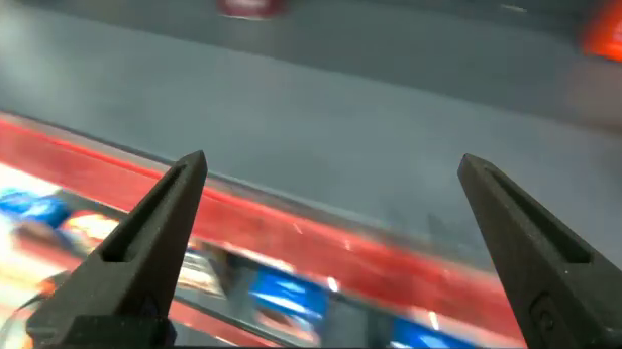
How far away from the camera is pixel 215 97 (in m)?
0.27

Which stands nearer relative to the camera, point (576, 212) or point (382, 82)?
point (576, 212)

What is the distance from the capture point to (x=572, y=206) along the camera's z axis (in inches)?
7.88

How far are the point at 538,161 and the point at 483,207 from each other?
157 millimetres

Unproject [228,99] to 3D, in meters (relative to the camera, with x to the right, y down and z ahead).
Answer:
(-0.068, -0.062, 0.271)

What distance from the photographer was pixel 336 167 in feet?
0.74

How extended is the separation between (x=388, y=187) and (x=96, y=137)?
8.53 inches

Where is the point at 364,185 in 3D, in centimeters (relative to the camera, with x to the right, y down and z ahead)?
(3.5, 0.7, 21.6)

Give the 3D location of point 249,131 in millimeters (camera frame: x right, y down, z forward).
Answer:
(-46, -32, 248)

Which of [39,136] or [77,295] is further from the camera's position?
[39,136]

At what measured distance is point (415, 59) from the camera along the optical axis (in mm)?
305

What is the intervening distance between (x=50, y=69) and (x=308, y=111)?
9.46 inches

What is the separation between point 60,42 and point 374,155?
0.33 meters

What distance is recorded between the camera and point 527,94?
269 millimetres

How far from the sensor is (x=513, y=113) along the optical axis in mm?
255

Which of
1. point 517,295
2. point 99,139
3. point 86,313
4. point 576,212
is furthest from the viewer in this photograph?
point 99,139

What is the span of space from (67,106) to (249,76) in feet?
0.49

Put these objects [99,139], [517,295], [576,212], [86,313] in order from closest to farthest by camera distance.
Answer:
[86,313]
[517,295]
[576,212]
[99,139]

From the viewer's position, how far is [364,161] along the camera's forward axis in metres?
0.23

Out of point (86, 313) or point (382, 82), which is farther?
point (382, 82)

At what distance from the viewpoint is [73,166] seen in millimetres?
258

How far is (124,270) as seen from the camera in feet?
0.23
